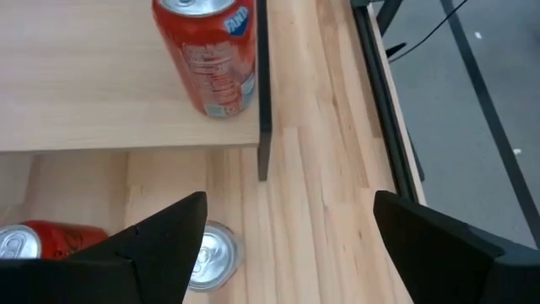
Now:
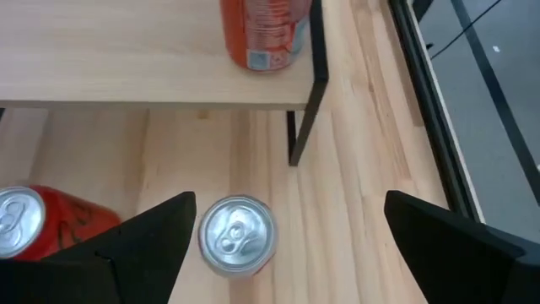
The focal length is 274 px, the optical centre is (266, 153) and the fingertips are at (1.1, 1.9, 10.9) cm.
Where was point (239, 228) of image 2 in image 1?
[205, 252]
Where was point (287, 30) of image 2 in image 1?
[234, 90]
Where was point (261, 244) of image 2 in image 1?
[225, 262]
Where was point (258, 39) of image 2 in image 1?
[211, 98]
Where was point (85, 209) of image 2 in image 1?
[76, 237]
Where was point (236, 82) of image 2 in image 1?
[199, 126]
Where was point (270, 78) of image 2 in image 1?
[228, 122]
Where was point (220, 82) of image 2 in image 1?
[185, 127]
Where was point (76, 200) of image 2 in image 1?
[67, 228]
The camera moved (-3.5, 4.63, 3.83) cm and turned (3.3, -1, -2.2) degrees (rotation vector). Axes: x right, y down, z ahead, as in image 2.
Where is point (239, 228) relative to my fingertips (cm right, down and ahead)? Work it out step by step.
Same point in image 1: (205, 252)
Lens distortion: small
Corrected for the turn = (205, 252) rotated by (-3.3, 1, 2.2) degrees = (205, 267)
Shift in y = 267 - 228 = 39 px
Pixels from centre = 267 - 153 = 114 px
Depth = (focal length * move down - pixels from centre * move ahead) / shift = (274 * 4.63 - 114 * 3.83) / 39 = (1268.62 - 436.62) / 39 = 832 / 39 = 21.3 cm
Right of the camera = (x - centre x) * depth / focal length = (239 - 266) * 21.3 / 274 = -2.1 cm
Down from the camera = (y - centre y) * depth / focal length = (228 - 153) * 21.3 / 274 = 5.8 cm
From the fingertips = (right, down, depth) - fingertips = (-2.1, 5.8, 21.3) - (1.1, 1.9, 10.9) = (-3.2, 3.9, 10.4) cm
Is that point where the fingertips would close? no
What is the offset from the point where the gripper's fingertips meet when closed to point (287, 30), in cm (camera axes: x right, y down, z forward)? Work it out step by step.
Same point in image 1: (234, 90)
Lens distortion: small
Corrected for the turn = (234, 90) rotated by (-3.3, 1, 2.2) degrees = (241, 105)
Shift in y = 105 - 30 = 75 px
Pixels from centre = 105 - 153 = -48 px
Depth = (focal length * move down - pixels from centre * move ahead) / shift = (274 * 4.63 - (-48) * 3.83) / 75 = (1268.62 - (-183.84)) / 75 = 1452.46 / 75 = 19.4 cm
Right of the camera = (x - centre x) * depth / focal length = (287 - 266) * 19.4 / 274 = 1.5 cm
Down from the camera = (y - centre y) * depth / focal length = (30 - 153) * 19.4 / 274 = -8.7 cm
From the fingertips = (right, down, depth) - fingertips = (1.5, -8.7, 19.4) - (1.1, 1.9, 10.9) = (0.4, -10.6, 8.5) cm
Is that point where the fingertips would close? no
